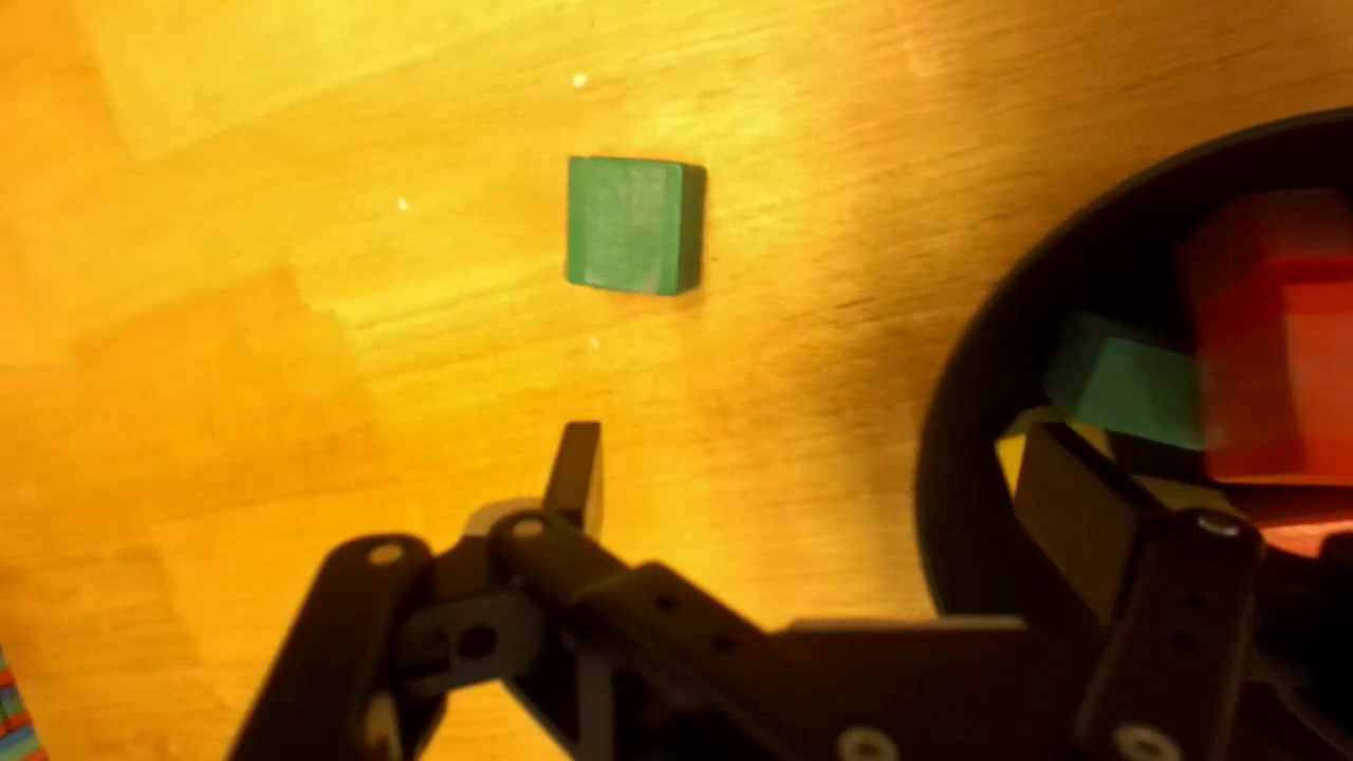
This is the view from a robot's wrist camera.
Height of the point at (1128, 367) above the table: 3.9 centimeters
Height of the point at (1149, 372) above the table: 3.9 centimeters
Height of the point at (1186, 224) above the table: 1.7 centimeters
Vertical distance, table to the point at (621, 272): 2.8 centimeters
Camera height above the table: 25.4 centimeters
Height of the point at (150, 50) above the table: 0.0 centimeters
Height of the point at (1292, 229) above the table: 3.7 centimeters
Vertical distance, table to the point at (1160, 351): 3.9 centimeters
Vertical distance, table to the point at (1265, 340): 6.4 centimeters
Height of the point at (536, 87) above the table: 0.0 centimeters
